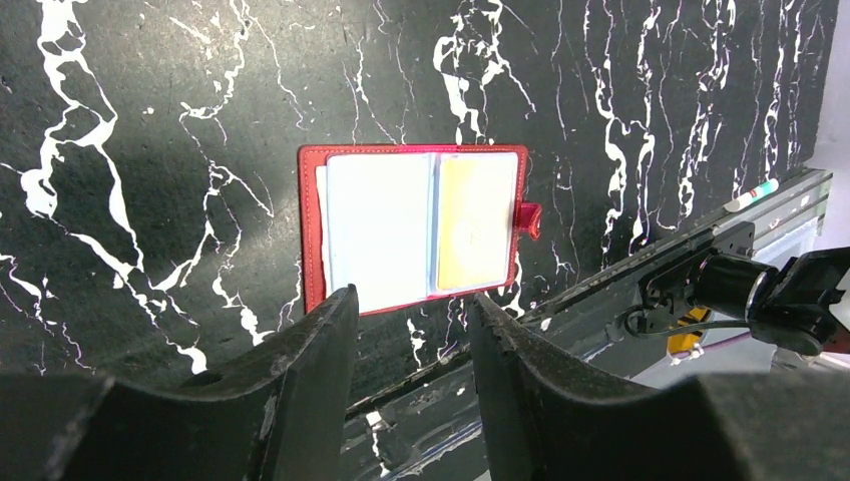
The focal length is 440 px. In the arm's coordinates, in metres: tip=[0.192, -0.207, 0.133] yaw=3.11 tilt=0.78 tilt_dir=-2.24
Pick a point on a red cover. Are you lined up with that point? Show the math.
Red cover: at (314, 154)
Going straight down, the gripper lands at: (309, 228)
Gap right in the image ≈ 0.006 m
Gap up in the image ≈ 0.040 m
Image right, in the arm's axes = (cos(yaw), sin(yaw)) = (cos(3.11), sin(3.11)) = (-1.000, 0.032)
Image up, in the arm's axes = (-sin(yaw), cos(yaw)) = (-0.032, -1.000)
Move = gap right * image right + gap up * image up = 0.006 * (-1.000, 0.032) + 0.040 * (-0.032, -1.000) = (-0.007, -0.040) m
Goal = tip + move = (0.192, -0.207) + (-0.007, -0.040) = (0.185, -0.247) m
Distance to move = sqrt((-0.007)^2 + (-0.040)^2) = 0.041 m
Lined up (within 0.02 m)? 0.041 >= 0.02, so no
